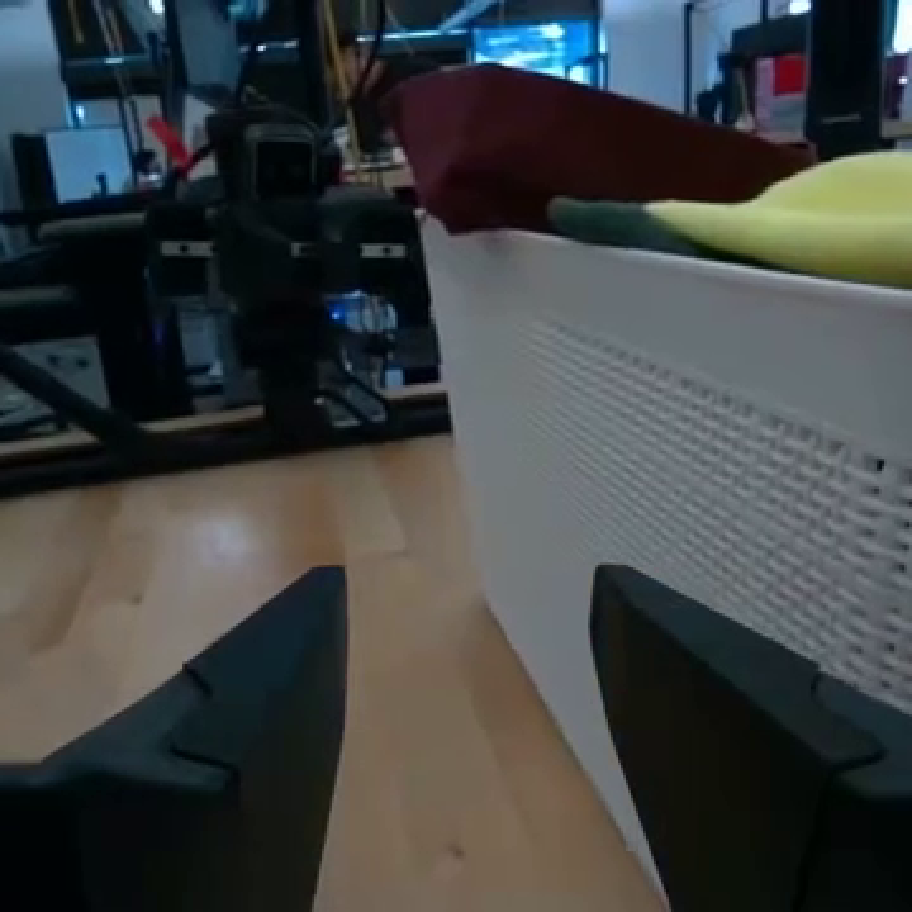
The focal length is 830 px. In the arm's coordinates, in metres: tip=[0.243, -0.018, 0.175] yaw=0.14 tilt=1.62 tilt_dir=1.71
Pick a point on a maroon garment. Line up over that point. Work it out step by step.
Maroon garment: at (518, 138)
Going straight down, the gripper lands: below the image
Offset right in the image ≈ 0.032 m
Offset up in the image ≈ 0.164 m
Image right, in the arm's axes = (cos(yaw), sin(yaw)) = (cos(0.14), sin(0.14)) = (0.990, 0.140)
Image up, in the arm's axes = (-sin(yaw), cos(yaw)) = (-0.140, 0.990)
Move = offset right × image right + offset up × image up = 0.032 × (0.990, 0.140) + 0.164 × (-0.140, 0.990) = (0.009, 0.167) m
Target = tip + move = (0.243, -0.018) + (0.009, 0.167) = (0.252, 0.149) m
Length of the move = √(0.009² + 0.167²) = 0.167 m
Lined up before the move (within 0.02 m)? 0.167 ≥ 0.02, so no
